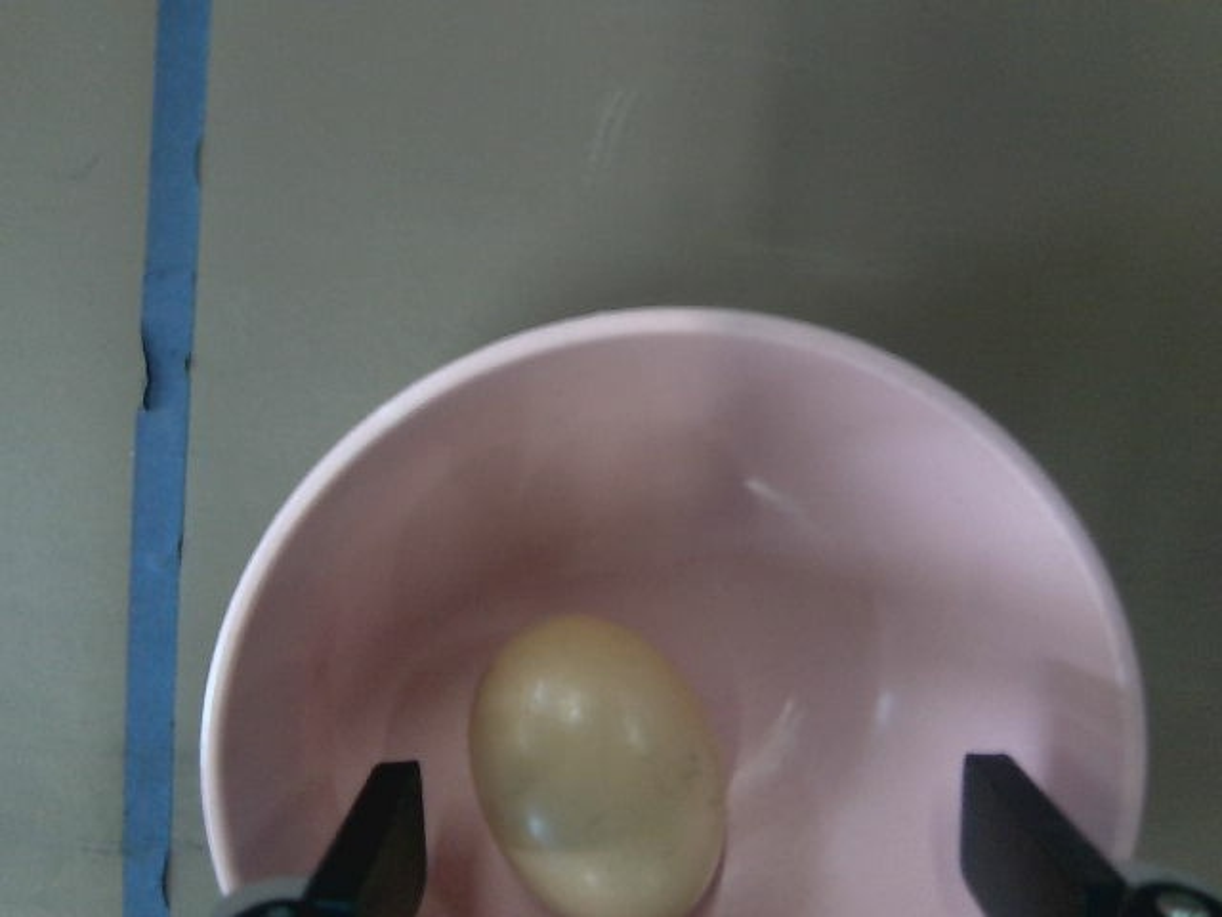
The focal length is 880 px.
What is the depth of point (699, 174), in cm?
17.1
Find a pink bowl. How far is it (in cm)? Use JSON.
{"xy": [881, 597], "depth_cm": 16.7}
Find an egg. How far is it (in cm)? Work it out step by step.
Position in the image: (596, 765)
Edges: (472, 766), (720, 766)
Apparent size = 720 - 472 = 248 px
True size ≈ 4.5 cm
Depth = focal length · true size / apparent size = 880 · 4.5 / 248 = 16.0 cm
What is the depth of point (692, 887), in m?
0.161
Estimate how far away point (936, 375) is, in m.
0.177
